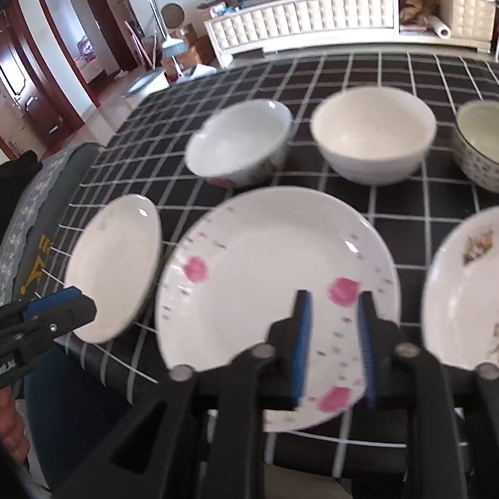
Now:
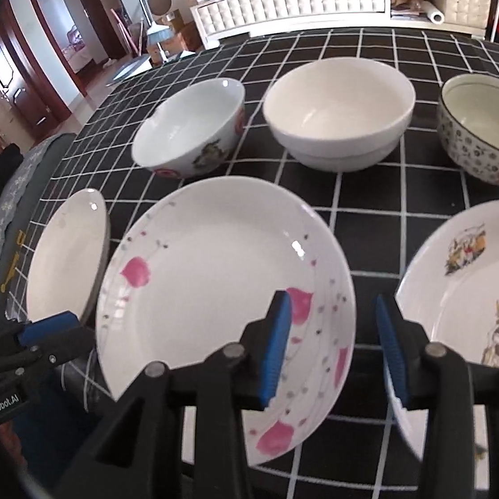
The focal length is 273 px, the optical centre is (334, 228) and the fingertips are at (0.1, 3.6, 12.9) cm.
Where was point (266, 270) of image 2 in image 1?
[318, 264]
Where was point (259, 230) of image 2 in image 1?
[314, 232]
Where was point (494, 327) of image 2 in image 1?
out of view
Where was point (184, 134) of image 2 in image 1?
[234, 149]
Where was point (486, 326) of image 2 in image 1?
[496, 305]
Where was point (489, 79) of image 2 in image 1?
[495, 104]
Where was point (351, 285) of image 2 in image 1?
[394, 274]
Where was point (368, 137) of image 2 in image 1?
[398, 157]
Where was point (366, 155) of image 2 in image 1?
[396, 171]
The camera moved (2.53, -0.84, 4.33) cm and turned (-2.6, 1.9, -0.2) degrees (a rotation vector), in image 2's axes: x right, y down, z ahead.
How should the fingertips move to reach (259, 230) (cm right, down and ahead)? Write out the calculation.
Match in image 1: (314, 232)
Lens distortion: small
Without the rotation = (314, 232) rotated by (2.6, -1.9, 0.2) degrees = (305, 220)
Parallax in x = 305 - 259 = 46 px
Pixels from centre = 305 - 334 = -29 px
Depth = (focal length × move right - pixels from centre × move ahead) / parallax = (273 × 2.53 - (-29) × 4.33) / 46 = (690.69 - (-125.57)) / 46 = 816.26 / 46 = 17.7 cm
Right of the camera = (x - centre x) × depth / focal length = (259 - 334) × 17.7 / 273 = -4.9 cm
Down from the camera = (y - centre y) × depth / focal length = (230 - 228) × 17.7 / 273 = 0.1 cm
Offset = (right, down, depth) - fingertips = (-4.9, 0.1, 17.7) - (0.1, 3.6, 12.9) = (-5.0, -3.5, 4.8) cm
Between the fingers? no
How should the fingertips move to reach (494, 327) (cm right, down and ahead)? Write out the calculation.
Match in image 1: out of view, so can't triangulate
Estimated depth ≈ 14.0 cm
Right of the camera ≈ 9.9 cm
Down from the camera ≈ 6.2 cm
Offset = (right, down, depth) - fingertips = (9.9, 6.2, 14.0) - (0.1, 3.6, 12.9) = (9.8, 2.6, 1.1) cm
Between the fingers? no
